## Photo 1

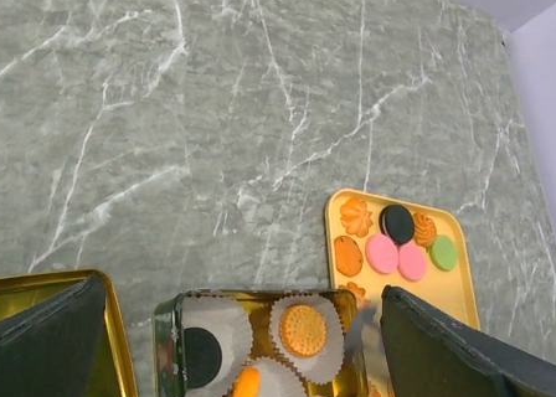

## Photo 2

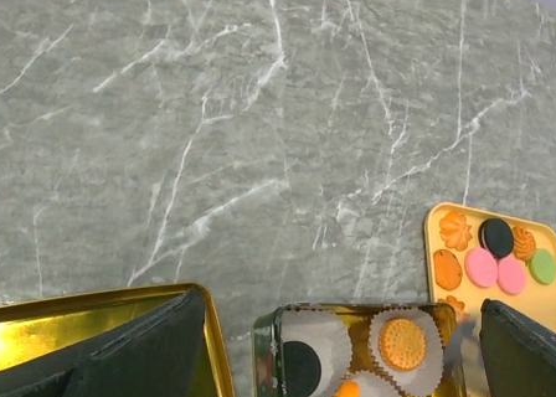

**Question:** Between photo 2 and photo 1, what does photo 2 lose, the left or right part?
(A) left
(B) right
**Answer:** (B)

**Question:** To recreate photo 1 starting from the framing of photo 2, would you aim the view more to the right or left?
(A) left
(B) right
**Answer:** (B)

